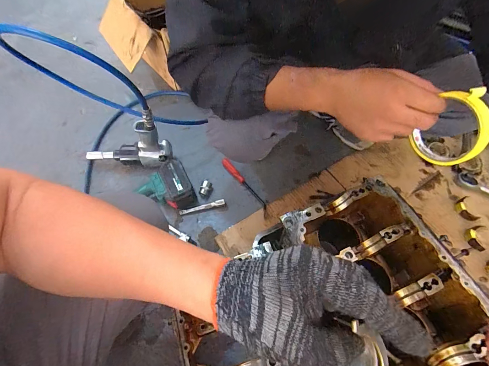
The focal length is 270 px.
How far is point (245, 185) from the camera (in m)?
0.76
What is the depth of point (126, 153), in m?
0.70
